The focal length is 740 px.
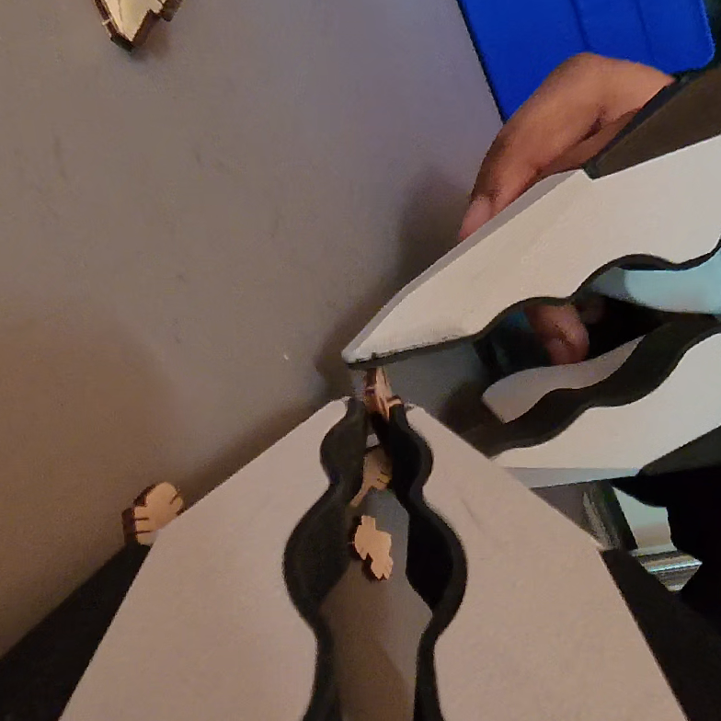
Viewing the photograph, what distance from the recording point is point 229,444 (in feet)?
0.48

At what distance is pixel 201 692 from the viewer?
0.07 m

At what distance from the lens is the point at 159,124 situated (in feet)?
0.53

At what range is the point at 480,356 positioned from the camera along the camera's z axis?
0.28 metres

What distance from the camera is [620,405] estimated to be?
0.572 feet

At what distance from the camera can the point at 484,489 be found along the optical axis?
0.342 feet

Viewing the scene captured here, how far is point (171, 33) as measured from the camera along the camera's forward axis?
0.17 meters

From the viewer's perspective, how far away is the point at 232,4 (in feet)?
0.66

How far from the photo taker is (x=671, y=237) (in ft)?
0.57
